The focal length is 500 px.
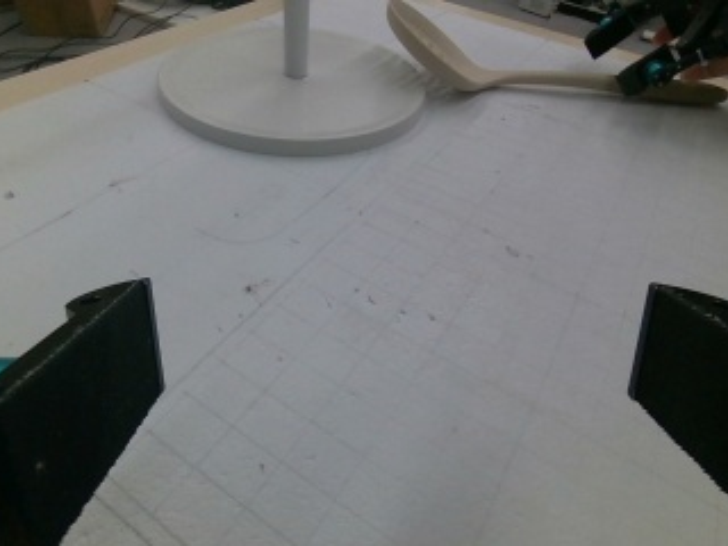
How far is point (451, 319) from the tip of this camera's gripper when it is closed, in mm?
131

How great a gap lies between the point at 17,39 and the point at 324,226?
7.172ft

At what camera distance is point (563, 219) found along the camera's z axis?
1.014 ft

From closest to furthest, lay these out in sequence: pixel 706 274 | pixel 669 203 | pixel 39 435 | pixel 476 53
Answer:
pixel 39 435 → pixel 706 274 → pixel 669 203 → pixel 476 53

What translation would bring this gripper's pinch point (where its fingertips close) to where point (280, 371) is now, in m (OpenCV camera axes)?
(-0.040, 0.034, 0.092)

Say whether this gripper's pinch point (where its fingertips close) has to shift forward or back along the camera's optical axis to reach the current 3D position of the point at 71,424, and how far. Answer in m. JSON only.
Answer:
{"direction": "back", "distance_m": 0.049}

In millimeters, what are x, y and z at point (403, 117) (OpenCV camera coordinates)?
(28, -113, 359)

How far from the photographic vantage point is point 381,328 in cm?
22.9

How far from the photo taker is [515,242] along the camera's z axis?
28.7cm

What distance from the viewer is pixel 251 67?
39.3 centimetres

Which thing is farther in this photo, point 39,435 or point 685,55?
point 685,55

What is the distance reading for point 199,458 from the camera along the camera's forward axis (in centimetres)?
17.6

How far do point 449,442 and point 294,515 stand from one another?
0.211 feet

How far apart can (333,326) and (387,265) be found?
0.052 metres

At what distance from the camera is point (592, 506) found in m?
0.182

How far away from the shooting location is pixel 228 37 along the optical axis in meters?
0.431

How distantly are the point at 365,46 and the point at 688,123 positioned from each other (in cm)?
28.8

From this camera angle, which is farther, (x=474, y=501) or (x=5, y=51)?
(x=5, y=51)

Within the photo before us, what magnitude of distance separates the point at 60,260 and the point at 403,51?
1.231ft

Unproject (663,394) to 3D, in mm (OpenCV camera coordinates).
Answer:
(53, 22, 90)

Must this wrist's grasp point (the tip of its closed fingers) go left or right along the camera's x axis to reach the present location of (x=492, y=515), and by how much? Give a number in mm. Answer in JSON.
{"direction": "right", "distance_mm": 40}

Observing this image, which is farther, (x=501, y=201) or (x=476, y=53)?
(x=476, y=53)

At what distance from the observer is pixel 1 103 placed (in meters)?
0.334

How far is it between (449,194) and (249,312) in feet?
0.504

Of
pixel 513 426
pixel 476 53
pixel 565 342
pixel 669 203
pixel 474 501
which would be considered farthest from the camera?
pixel 476 53

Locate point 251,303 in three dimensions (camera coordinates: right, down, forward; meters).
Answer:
(-0.053, 0.014, 0.231)

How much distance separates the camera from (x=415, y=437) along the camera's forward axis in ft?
0.630
